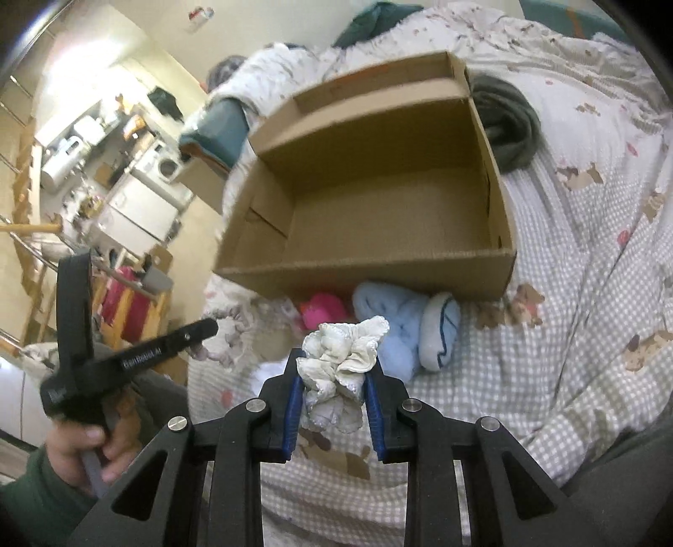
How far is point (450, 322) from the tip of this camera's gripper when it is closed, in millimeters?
107

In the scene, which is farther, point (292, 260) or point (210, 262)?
point (210, 262)

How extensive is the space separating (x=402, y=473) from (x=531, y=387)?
120mm

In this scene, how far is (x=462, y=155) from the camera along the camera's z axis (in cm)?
25.1

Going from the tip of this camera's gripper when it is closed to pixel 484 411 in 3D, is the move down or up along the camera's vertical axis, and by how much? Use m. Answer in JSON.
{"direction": "down", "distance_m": 0.051}

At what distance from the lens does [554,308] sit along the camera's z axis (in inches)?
6.31

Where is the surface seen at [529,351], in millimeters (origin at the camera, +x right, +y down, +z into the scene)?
(149, 46, 153)

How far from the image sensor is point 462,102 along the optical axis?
0.182 meters

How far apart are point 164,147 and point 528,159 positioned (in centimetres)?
340.8

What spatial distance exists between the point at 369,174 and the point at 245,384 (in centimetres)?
30.7

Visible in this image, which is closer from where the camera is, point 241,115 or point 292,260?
point 292,260

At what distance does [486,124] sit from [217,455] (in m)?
0.392

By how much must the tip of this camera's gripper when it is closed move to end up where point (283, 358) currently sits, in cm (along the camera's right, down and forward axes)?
(-5.7, 3.7, 14.5)

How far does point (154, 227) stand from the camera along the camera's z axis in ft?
7.056

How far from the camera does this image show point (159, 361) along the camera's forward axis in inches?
5.55

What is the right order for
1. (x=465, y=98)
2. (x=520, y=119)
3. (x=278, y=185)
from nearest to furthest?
(x=465, y=98) < (x=520, y=119) < (x=278, y=185)

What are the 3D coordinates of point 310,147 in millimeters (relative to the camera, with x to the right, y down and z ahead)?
(-30, -182, 290)

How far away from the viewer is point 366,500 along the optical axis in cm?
16.4

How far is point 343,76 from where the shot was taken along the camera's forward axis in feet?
1.066

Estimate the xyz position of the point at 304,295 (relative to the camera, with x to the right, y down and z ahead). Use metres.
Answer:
(-0.033, 0.004, 0.285)

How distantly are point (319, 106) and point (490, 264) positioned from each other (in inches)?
16.25

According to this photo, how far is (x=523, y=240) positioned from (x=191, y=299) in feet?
5.606

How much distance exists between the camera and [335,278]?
0.709 ft

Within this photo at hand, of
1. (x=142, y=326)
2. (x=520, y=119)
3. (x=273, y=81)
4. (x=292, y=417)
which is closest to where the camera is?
(x=292, y=417)

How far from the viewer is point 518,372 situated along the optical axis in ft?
0.495

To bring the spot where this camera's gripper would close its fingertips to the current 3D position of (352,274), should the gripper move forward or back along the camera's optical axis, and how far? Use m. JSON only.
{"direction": "forward", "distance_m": 0.071}

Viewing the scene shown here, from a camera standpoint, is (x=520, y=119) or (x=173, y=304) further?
(x=173, y=304)
